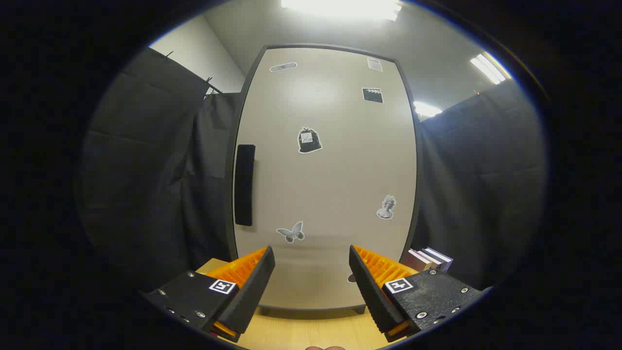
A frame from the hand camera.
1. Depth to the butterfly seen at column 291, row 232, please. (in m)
0.264 metres.
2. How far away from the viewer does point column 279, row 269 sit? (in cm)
Point column 279, row 269 sits about 26.5 centimetres away.
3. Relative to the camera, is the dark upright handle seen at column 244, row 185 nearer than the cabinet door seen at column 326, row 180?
yep
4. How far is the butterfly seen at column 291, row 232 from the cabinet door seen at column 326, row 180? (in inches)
Estimated: 4.8 inches.
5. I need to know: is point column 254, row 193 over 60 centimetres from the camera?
nope
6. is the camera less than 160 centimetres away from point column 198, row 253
yep
